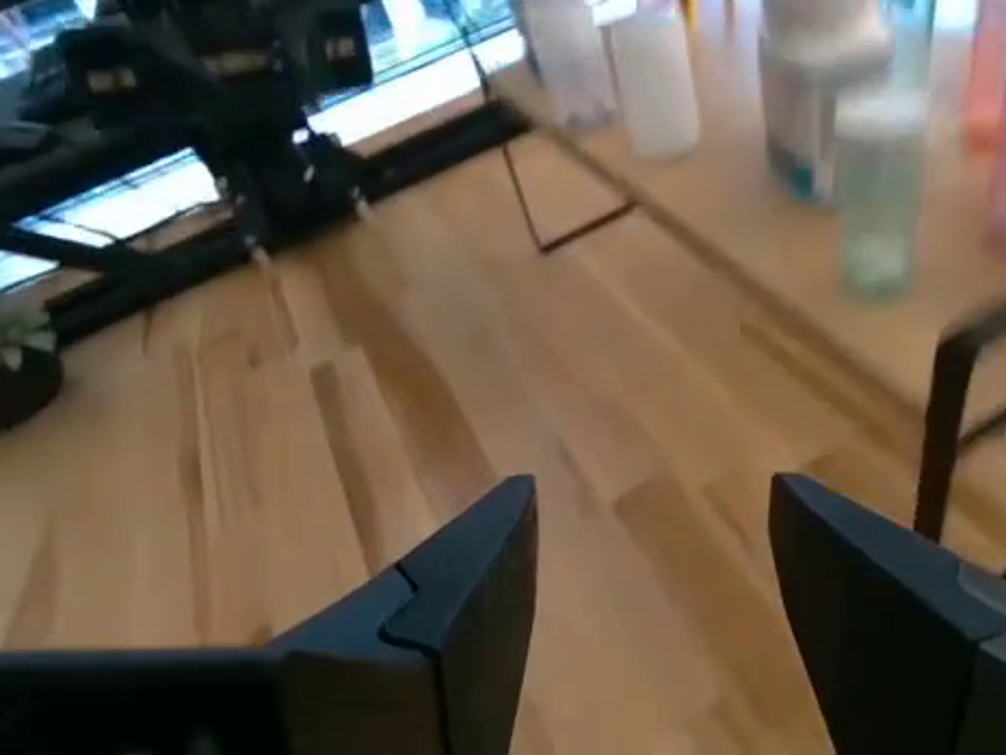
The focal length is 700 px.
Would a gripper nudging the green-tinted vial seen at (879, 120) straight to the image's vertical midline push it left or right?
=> left
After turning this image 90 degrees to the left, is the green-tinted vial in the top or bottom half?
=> top
